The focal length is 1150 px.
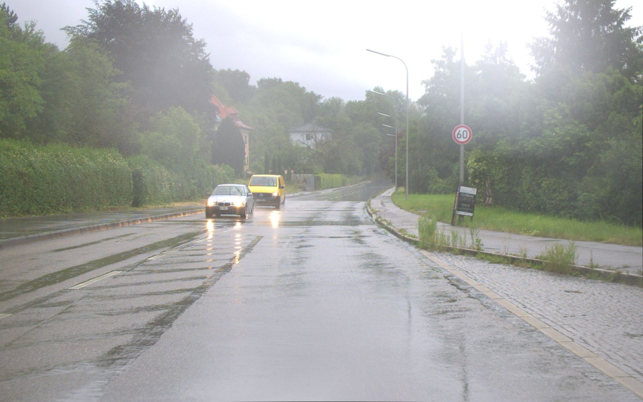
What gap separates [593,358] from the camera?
977 cm

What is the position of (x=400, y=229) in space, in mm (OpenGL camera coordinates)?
(2404, -966, -34054)

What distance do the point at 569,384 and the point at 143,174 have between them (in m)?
48.1

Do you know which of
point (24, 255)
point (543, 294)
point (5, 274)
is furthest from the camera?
point (24, 255)

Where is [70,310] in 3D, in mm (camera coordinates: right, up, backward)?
(-2796, -1270, -12904)

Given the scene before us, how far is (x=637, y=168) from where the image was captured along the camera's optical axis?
31.4 metres

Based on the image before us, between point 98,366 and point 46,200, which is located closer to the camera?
point 98,366

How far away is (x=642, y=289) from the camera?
656 inches

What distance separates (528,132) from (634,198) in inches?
449

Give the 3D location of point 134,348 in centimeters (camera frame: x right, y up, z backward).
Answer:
(-159, -129, -986)

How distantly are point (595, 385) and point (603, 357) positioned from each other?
139 cm

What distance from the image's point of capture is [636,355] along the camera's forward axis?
9870 mm

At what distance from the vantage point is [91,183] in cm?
4465

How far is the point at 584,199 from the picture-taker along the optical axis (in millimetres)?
36957

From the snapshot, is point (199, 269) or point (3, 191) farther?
point (3, 191)

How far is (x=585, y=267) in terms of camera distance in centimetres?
1949

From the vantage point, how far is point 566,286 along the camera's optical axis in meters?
16.9

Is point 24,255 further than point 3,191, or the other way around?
point 3,191

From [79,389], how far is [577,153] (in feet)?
99.2

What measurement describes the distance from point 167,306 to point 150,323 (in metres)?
1.42

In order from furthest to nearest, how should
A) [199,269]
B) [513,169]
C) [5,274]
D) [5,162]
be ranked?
[513,169] → [5,162] → [199,269] → [5,274]

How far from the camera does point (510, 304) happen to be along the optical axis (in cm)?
1393

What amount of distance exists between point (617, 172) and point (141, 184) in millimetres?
24618
